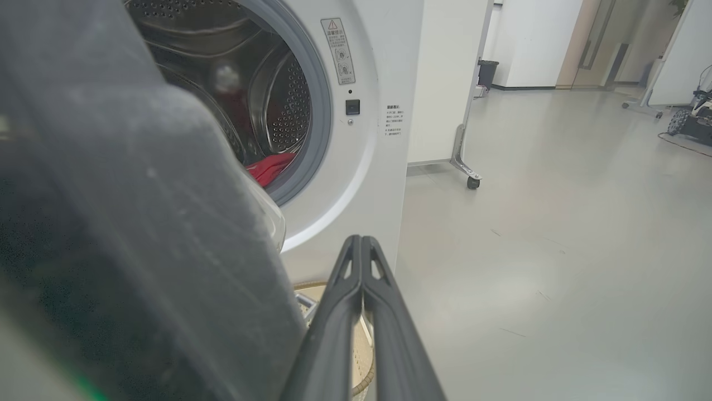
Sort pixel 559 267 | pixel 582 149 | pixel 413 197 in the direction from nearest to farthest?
pixel 559 267 < pixel 413 197 < pixel 582 149

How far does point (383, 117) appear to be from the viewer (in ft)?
1.291

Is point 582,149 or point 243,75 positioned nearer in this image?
point 243,75

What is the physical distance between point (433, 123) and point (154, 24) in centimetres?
91.2

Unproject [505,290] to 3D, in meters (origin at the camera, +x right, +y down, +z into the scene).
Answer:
(0.369, 0.219, 0.653)

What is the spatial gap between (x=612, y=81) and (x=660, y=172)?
272.0 cm

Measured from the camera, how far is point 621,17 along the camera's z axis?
2.829 meters

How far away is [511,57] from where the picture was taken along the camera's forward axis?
286.4cm

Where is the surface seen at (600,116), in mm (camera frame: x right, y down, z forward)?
(2107, -725, 2278)

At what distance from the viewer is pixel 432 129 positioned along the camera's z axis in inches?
43.63

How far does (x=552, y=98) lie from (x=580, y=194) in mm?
2364

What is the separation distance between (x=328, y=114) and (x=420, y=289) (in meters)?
0.467

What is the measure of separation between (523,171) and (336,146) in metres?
1.167

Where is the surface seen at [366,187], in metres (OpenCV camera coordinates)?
(0.019, -0.021, 0.447)

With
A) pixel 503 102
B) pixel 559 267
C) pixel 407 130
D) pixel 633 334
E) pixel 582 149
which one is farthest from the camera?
pixel 503 102

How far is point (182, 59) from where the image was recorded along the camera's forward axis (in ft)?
1.770

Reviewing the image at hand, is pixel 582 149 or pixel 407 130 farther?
pixel 582 149

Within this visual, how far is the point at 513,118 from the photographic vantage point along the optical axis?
206.9cm

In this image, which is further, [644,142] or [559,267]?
[644,142]

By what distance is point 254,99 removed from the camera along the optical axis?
618 mm

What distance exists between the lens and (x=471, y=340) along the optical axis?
542 mm

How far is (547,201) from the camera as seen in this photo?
40.19 inches

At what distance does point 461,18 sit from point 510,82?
8.265ft
